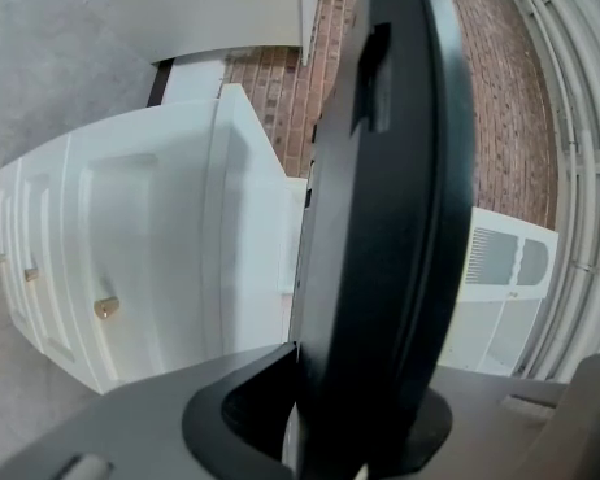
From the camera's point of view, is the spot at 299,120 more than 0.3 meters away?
yes
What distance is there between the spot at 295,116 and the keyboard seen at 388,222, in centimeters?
around 87.5 centimeters
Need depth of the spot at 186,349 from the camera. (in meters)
around 0.151 meters
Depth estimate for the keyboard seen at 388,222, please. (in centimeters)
around 4.8 centimeters
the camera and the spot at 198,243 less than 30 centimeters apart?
yes
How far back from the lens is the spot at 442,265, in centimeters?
around 4.2 centimeters
